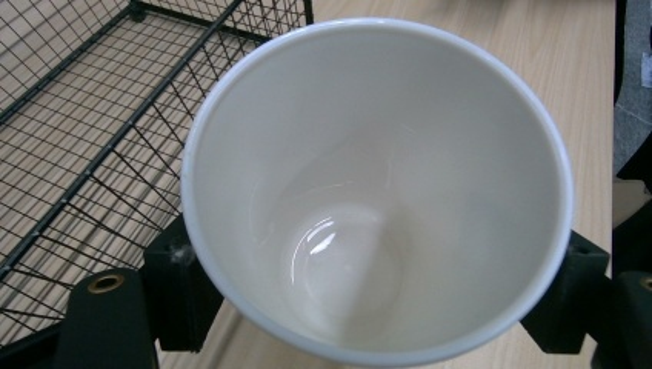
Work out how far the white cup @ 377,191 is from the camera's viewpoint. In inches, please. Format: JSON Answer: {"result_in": 4.8}
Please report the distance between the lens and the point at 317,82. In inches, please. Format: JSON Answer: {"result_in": 3.0}
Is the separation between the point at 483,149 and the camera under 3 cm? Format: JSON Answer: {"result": false}
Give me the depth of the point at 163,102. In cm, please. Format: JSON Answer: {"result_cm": 27.6}
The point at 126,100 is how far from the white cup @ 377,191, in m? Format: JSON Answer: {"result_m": 0.252}
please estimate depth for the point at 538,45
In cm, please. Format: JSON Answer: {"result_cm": 30.2}
